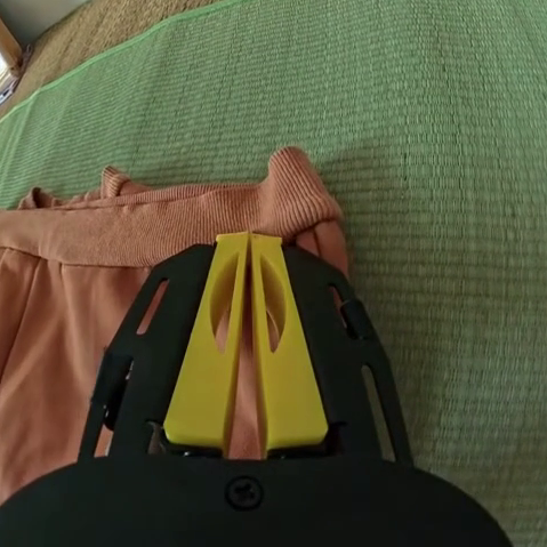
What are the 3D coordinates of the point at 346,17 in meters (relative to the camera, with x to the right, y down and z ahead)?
(0.070, -0.224, 0.225)

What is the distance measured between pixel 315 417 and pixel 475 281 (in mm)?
140

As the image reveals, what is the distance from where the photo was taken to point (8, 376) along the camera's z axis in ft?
0.79

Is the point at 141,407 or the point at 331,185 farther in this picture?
the point at 331,185

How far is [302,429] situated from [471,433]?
0.14m

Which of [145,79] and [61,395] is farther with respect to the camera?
[145,79]

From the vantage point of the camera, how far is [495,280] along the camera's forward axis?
0.508 feet

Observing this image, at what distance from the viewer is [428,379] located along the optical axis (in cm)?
15.9

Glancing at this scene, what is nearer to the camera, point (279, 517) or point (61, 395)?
point (279, 517)

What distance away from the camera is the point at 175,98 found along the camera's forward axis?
0.29 metres

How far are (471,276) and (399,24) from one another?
0.685ft

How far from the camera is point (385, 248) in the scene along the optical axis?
18.3 centimetres

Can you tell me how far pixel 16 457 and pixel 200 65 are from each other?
0.42 metres

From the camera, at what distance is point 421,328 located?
16.6 cm

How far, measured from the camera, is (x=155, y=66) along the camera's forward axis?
0.31m

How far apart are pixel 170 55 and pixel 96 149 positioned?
0.14 m

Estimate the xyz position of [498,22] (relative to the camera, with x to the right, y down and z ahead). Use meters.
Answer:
(0.188, -0.194, 0.170)

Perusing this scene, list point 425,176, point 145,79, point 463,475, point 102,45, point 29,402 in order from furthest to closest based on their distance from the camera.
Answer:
point 102,45
point 145,79
point 29,402
point 425,176
point 463,475

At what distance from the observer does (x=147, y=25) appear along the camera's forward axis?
0.35 m

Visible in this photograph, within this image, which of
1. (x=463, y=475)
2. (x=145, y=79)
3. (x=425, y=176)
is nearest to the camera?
(x=463, y=475)

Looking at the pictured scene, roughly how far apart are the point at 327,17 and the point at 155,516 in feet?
1.12

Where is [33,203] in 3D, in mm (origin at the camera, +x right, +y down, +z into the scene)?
(-306, -84, 332)

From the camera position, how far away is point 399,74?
0.20 metres
